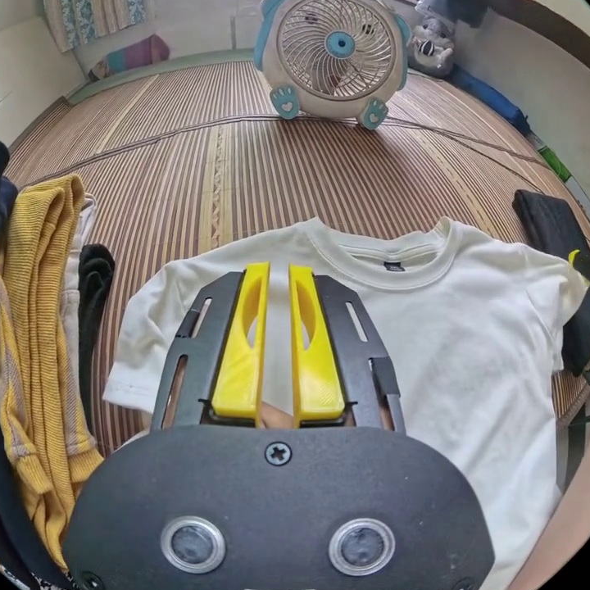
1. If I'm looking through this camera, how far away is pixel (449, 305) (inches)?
11.6
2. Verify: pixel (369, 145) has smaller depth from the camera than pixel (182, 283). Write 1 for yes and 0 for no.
0
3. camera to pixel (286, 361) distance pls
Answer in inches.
10.0
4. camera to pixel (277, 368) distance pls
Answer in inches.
9.9
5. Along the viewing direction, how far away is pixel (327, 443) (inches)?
2.0
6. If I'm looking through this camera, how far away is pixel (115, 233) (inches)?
11.6
